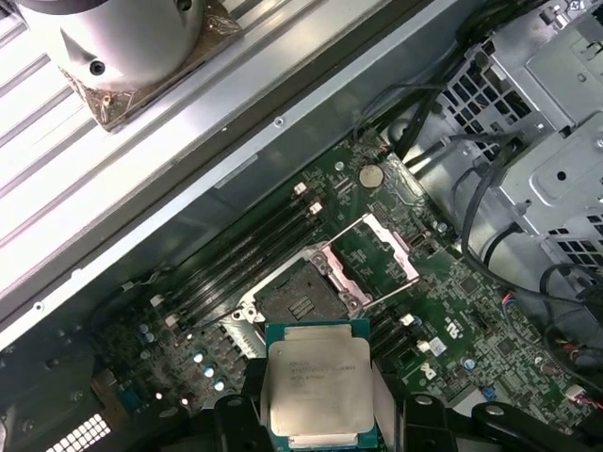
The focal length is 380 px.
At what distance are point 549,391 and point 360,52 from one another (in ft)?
1.012

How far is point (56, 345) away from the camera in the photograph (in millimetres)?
239

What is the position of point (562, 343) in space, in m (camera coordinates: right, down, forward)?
(0.215, 0.093, 0.303)

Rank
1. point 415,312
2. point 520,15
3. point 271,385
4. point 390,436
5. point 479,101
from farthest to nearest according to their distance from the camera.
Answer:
point 415,312
point 479,101
point 520,15
point 271,385
point 390,436

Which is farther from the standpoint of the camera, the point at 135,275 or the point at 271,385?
the point at 135,275

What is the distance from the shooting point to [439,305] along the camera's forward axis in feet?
1.019

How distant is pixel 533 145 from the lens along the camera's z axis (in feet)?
0.793

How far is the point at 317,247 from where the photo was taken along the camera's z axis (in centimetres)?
31.2

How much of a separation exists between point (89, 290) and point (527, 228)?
0.275 m

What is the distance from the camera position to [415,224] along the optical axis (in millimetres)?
315

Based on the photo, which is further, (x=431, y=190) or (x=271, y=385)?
(x=431, y=190)

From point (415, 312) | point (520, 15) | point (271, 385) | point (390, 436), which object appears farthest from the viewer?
point (415, 312)

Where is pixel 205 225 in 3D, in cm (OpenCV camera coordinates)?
(-6.8, -0.3, 27.1)

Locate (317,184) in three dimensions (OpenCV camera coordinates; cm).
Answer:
(1.6, -3.9, 31.9)

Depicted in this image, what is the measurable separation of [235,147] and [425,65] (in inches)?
8.20

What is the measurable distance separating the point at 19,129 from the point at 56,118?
0.120 ft

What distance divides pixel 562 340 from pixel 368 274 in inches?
6.59

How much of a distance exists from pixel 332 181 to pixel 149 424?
24.8 centimetres

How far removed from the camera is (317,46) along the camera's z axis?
348 millimetres

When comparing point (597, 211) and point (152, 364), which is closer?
point (597, 211)

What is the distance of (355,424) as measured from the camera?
0.151 m

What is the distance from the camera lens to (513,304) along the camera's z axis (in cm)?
30.9

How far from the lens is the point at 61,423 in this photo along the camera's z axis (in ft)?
0.788
